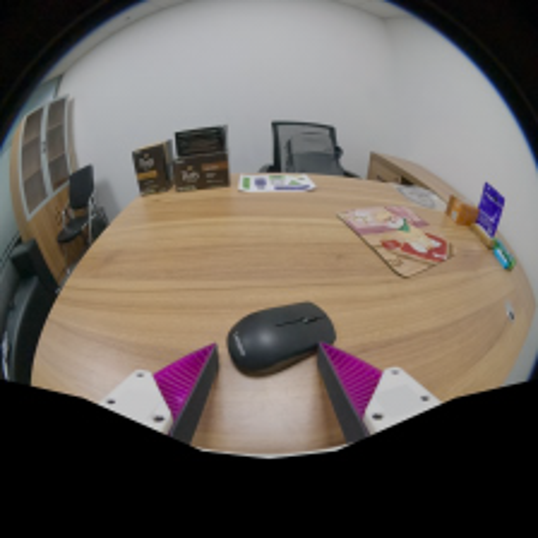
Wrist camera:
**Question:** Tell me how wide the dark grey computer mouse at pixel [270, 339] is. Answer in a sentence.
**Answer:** The breadth of the dark grey computer mouse at pixel [270, 339] is about 0.053 m.

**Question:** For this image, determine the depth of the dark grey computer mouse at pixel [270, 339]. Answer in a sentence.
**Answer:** The dark grey computer mouse at pixel [270, 339] lies at roughly 0.180 m from the camera.

